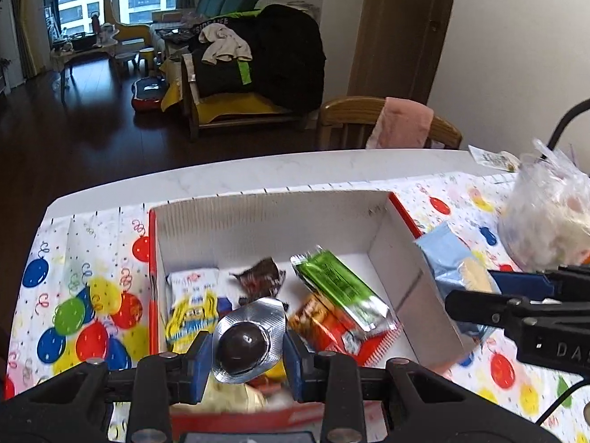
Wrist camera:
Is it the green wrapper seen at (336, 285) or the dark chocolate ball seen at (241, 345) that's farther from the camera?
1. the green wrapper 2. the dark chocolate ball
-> 1
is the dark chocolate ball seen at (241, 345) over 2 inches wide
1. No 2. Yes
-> 1
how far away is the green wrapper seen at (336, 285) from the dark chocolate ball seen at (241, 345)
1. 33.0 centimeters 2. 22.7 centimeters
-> 2
